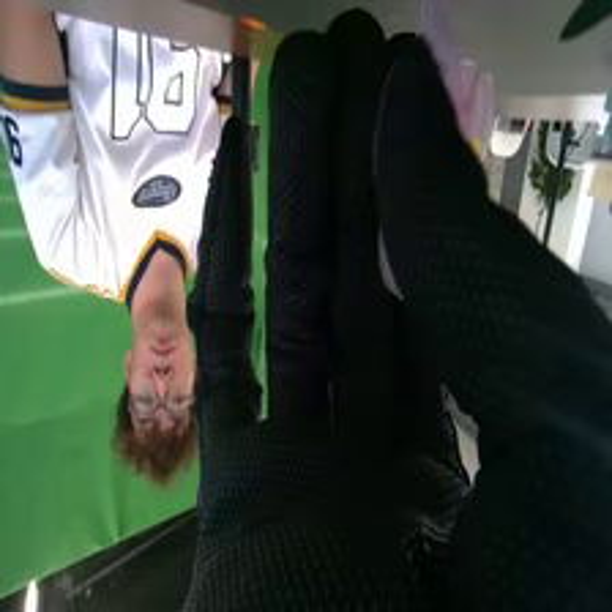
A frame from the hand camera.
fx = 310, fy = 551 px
the point at <113, 140> camera range (cm) ... 52
the point at <34, 42> / the point at <99, 206> distance (cm) ... 18
less depth (the point at <72, 337> vs the point at <129, 88>) ... point at <129, 88>
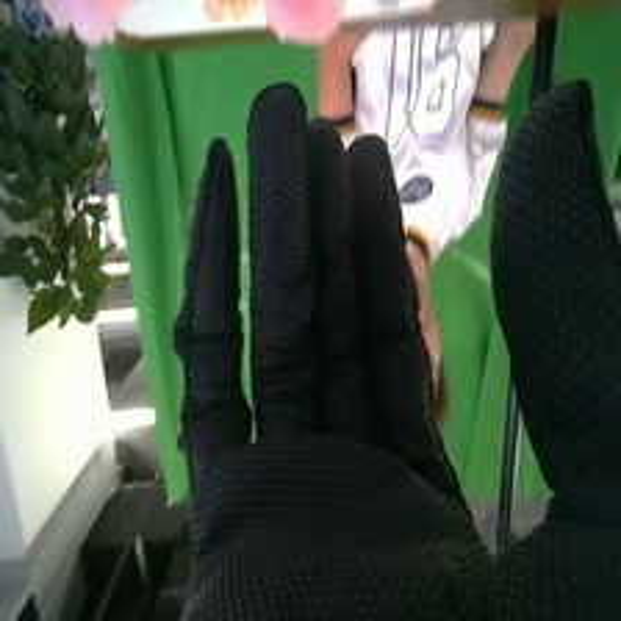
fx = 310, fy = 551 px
the point at <9, 298> camera range (cm) ... 232
the point at <37, 223> / the point at <115, 428> distance (cm) ... 156
less depth (the point at <37, 223> vs the point at <115, 428>) ... point at <37, 223>
